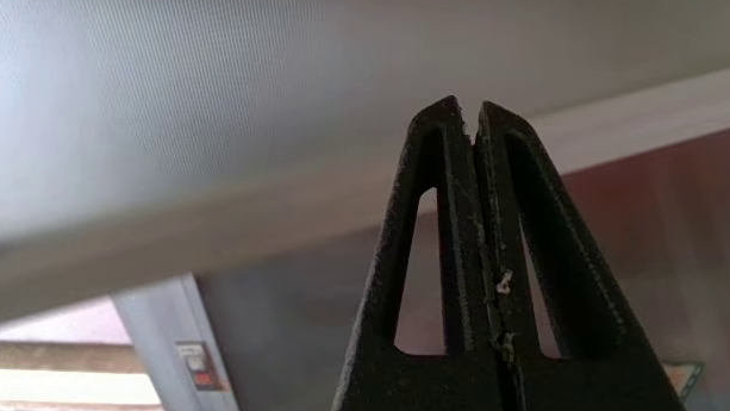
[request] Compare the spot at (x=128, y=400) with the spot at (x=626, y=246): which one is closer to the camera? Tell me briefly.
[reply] The spot at (x=626, y=246), by the look of it.
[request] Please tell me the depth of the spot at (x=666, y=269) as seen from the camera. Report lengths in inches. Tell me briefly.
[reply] It's 21.5 inches away.
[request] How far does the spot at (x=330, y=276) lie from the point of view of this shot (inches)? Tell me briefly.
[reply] It's 22.9 inches away.
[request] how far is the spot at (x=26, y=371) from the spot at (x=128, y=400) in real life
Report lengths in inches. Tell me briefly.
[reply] Around 5.8 inches.
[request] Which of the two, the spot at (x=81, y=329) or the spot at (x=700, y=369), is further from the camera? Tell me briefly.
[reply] I think the spot at (x=81, y=329).
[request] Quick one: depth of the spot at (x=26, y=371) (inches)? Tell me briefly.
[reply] It's roughly 44.6 inches from the lens.
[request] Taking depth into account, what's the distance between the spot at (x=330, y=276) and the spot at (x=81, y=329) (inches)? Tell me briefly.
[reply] I'd say 25.9 inches.
